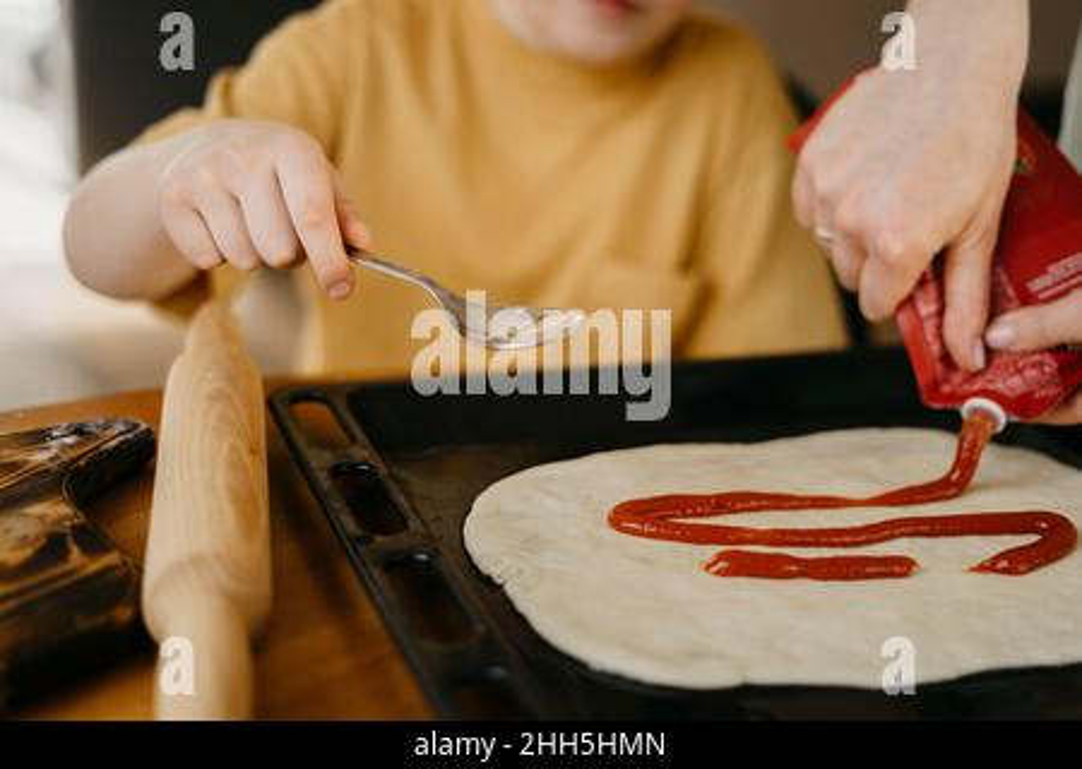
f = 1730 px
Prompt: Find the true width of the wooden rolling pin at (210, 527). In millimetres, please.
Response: ~46 mm

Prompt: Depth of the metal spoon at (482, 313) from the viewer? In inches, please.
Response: ~33.2 in

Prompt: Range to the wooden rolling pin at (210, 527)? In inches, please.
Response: ~27.2 in

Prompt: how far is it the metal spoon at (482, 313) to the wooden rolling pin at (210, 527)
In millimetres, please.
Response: ~206 mm

